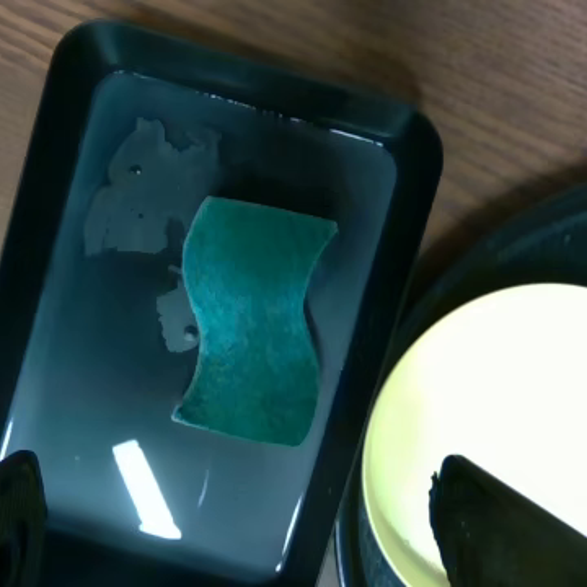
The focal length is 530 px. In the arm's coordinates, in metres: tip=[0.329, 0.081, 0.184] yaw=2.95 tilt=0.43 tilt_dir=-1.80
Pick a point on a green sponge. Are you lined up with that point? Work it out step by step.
Green sponge: pixel (255, 245)
Spot straight below the gripper: (229, 355)
Gap right in the picture: about 0.012 m
Gap up in the picture: about 0.053 m
Picture right, in the arm's axes = (cos(yaw), sin(yaw)) = (cos(2.95), sin(2.95)) = (-0.982, 0.190)
Picture up, in the arm's axes = (-sin(yaw), cos(yaw)) = (-0.190, -0.982)
Move = gap right * picture right + gap up * picture up = 0.012 * (-0.982, 0.190) + 0.053 * (-0.190, -0.982) = (-0.022, -0.050) m
Goal = tip + move = (0.329, 0.081) + (-0.022, -0.050) = (0.307, 0.031) m
Distance to move = sqrt((-0.022)^2 + (-0.050)^2) = 0.055 m
Lined up (within 0.02 m)? 0.055 >= 0.02, so no
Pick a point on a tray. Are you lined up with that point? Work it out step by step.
Tray: pixel (269, 137)
Spot straight below the gripper: (229, 355)
Gap right in the picture: about 0.021 m
Gap up in the picture: about 0.112 m
Picture right, in the arm's axes = (cos(yaw), sin(yaw)) = (cos(2.95), sin(2.95)) = (-0.982, 0.190)
Picture up, in the arm's axes = (-sin(yaw), cos(yaw)) = (-0.190, -0.982)
Move = gap right * picture right + gap up * picture up = 0.021 * (-0.982, 0.190) + 0.112 * (-0.190, -0.982) = (-0.042, -0.106) m
Goal = tip + move = (0.329, 0.081) + (-0.042, -0.106) = (0.287, -0.025) m
Distance to move = sqrt((-0.042)^2 + (-0.106)^2) = 0.114 m
Lined up (within 0.02 m)? 0.114 >= 0.02, so no
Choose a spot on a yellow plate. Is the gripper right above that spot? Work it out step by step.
Yellow plate: pixel (548, 383)
Spot straight below the gripper: (229, 355)
Gap right in the picture: about 0.174 m
Gap up in the picture: about -0.018 m
Picture right, in the arm's axes = (cos(yaw), sin(yaw)) = (cos(2.95), sin(2.95)) = (-0.982, 0.190)
Picture up, in the arm's axes = (-sin(yaw), cos(yaw)) = (-0.190, -0.982)
Move = gap right * picture right + gap up * picture up = 0.174 * (-0.982, 0.190) + (-0.018) * (-0.190, -0.982) = (-0.167, 0.051) m
Goal = tip + move = (0.329, 0.081) + (-0.167, 0.051) = (0.162, 0.132) m
Distance to move = sqrt((-0.167)^2 + 0.051^2) = 0.175 m
Lined up (within 0.02 m)? 0.175 >= 0.02, so no
